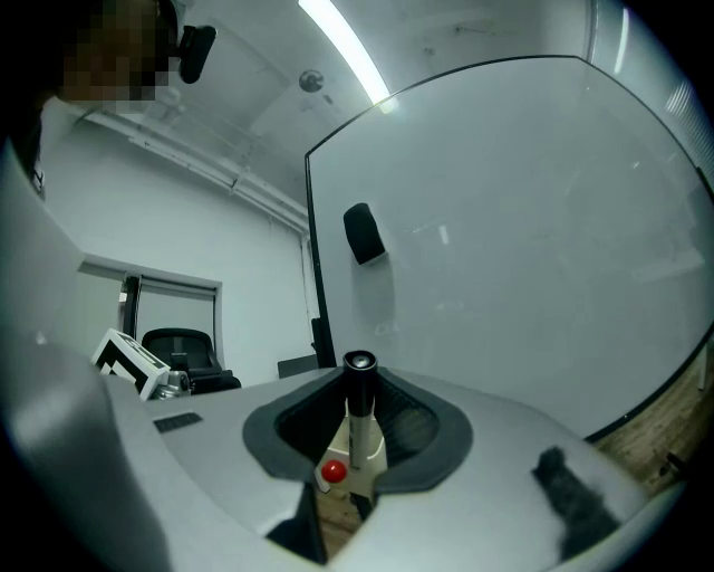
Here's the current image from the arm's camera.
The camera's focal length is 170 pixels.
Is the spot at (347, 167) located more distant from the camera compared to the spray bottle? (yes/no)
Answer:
I don't see a spray bottle.
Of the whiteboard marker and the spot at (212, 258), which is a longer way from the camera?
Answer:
The spot at (212, 258), it's more distant.
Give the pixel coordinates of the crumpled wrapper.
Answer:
No crumpled wrapper in view, so I can't say.
